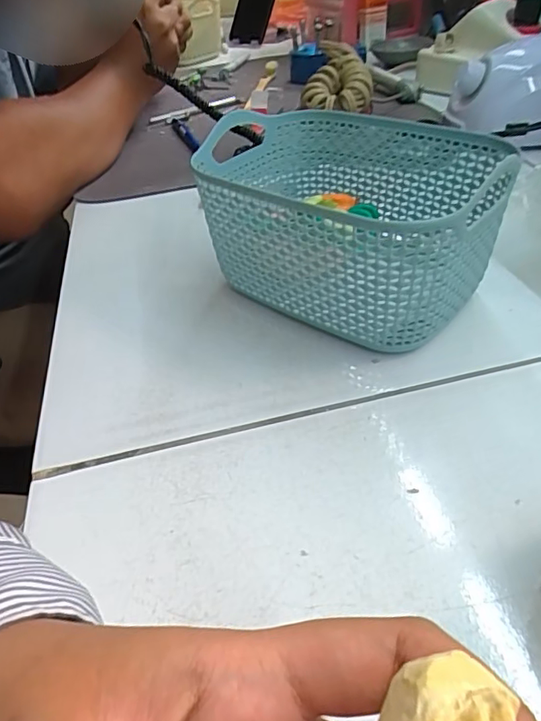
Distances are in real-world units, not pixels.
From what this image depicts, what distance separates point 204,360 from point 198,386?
0.86 inches

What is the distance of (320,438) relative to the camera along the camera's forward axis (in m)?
0.244

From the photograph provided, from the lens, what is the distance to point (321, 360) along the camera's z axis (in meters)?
0.283

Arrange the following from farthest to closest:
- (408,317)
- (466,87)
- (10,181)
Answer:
(466,87), (10,181), (408,317)

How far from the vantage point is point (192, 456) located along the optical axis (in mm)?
244

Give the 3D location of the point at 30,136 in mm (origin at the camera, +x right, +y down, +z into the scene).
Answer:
(-197, -184, 427)

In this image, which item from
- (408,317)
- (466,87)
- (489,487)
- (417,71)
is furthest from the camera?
(417,71)

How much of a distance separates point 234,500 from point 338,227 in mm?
129

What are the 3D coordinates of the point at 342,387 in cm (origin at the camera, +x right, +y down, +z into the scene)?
(3.7, 1.4, 26.6)

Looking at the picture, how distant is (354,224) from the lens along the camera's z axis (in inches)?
9.03

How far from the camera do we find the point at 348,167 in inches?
13.43

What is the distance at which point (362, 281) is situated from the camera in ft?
0.816

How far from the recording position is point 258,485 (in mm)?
227

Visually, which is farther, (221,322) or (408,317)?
(221,322)

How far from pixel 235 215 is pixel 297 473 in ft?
0.458

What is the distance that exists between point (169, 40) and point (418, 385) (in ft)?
1.634

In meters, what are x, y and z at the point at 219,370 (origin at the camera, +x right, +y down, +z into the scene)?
(-0.028, 0.005, 0.287)

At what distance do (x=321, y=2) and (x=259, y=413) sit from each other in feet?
2.674

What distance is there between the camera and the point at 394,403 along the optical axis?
25.7 centimetres

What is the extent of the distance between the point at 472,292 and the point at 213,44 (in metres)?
0.693

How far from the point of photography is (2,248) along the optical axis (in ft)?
2.063

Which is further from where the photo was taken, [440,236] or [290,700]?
[440,236]
